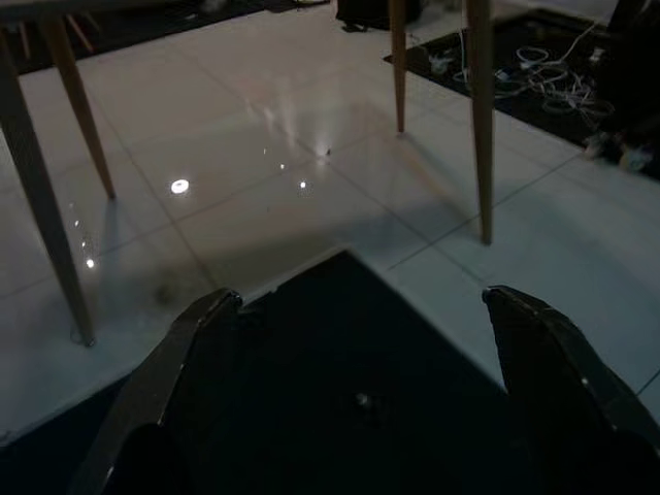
Estimate how far from the lens the spot at pixel (65, 389) is. -> About 88.9 centimeters.
Estimate how far from the lens the spot at pixel (218, 305) is. -> About 9.5 centimeters.
Estimate how far from the lens the spot at pixel (450, 289) is. -> About 104.3 centimeters.
